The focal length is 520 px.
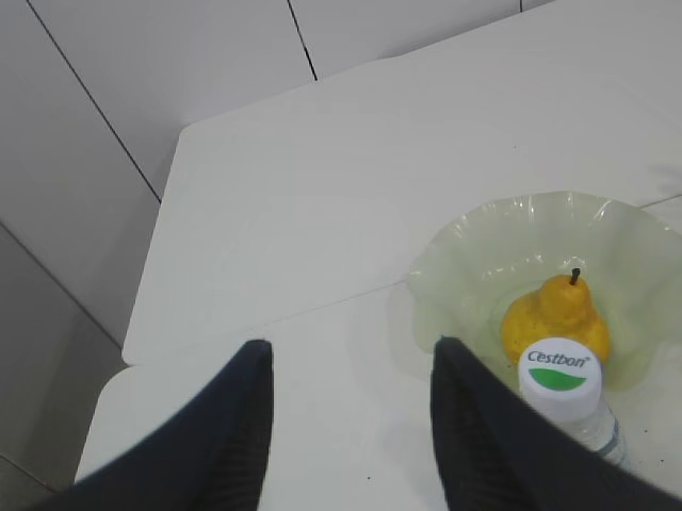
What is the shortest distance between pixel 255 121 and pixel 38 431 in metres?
0.75

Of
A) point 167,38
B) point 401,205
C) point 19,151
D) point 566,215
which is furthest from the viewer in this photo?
point 19,151

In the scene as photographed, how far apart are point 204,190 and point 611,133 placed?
22.11 inches

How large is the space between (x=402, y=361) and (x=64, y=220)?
0.94m

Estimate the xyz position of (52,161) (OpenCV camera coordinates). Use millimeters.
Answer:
(-567, -152, 1038)

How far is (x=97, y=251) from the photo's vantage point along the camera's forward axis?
1187 mm

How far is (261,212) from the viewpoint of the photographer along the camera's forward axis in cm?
71.1

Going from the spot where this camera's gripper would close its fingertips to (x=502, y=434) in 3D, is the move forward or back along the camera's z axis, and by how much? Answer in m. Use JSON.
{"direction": "back", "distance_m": 0.041}

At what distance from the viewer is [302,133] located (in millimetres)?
854

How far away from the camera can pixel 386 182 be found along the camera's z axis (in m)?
0.68

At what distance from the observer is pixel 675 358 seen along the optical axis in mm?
390

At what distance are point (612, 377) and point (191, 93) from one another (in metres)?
0.86

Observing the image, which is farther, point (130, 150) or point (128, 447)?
point (130, 150)

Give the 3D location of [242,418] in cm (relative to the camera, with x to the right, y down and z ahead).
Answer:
(-1.7, 3.1, 8.9)

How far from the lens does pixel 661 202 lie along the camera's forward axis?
0.51 meters

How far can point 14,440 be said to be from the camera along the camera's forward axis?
3.224 feet

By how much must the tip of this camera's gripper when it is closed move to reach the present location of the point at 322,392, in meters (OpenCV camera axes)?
(-0.019, 0.103, 0.340)

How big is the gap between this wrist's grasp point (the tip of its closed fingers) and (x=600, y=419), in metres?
0.15

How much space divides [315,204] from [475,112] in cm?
26.7

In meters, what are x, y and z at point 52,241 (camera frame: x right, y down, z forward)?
(-0.632, 0.005, 1.156)

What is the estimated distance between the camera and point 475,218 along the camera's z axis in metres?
0.49

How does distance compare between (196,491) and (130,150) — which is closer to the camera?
(196,491)

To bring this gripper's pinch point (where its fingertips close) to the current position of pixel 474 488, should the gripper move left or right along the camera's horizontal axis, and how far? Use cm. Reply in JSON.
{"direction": "right", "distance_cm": 2.0}

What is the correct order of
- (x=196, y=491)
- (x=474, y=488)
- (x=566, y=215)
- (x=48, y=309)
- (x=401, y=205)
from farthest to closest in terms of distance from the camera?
(x=48, y=309), (x=401, y=205), (x=566, y=215), (x=474, y=488), (x=196, y=491)

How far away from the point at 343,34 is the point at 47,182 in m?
0.66

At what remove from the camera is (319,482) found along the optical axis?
1.310ft
